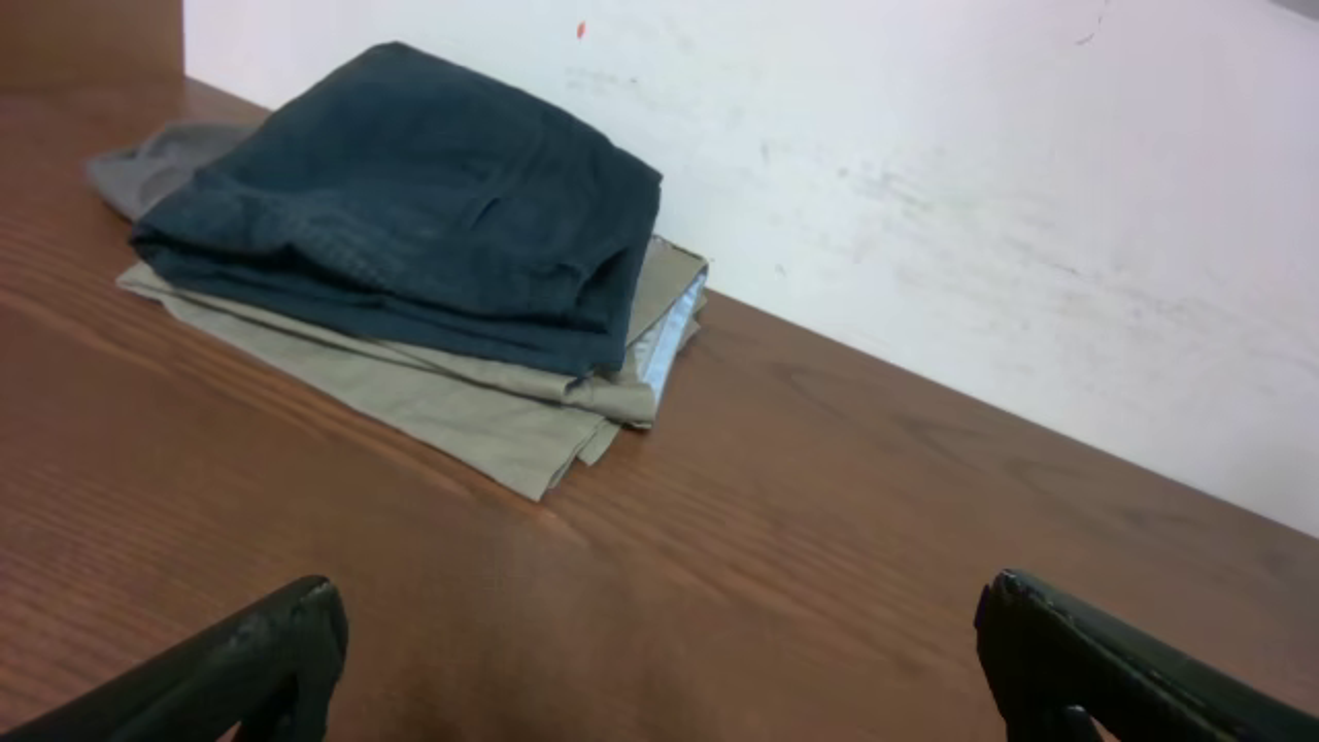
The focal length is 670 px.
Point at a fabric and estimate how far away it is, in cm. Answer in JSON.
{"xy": [423, 215], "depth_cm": 41.7}
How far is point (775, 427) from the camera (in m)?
0.467
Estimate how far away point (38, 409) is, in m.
0.282
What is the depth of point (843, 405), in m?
0.526
